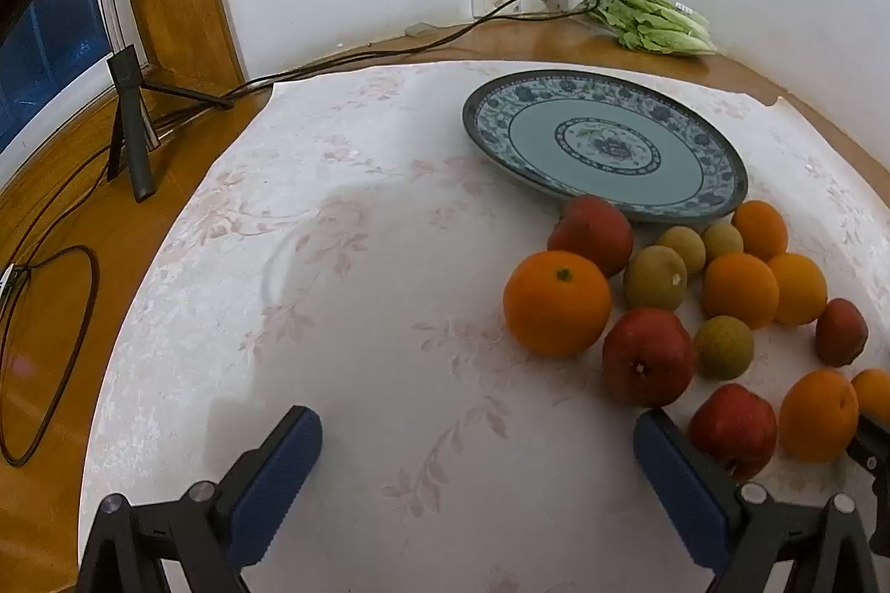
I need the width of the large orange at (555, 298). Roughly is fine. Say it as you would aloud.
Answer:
Three centimetres
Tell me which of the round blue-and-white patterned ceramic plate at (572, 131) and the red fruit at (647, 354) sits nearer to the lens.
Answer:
The red fruit
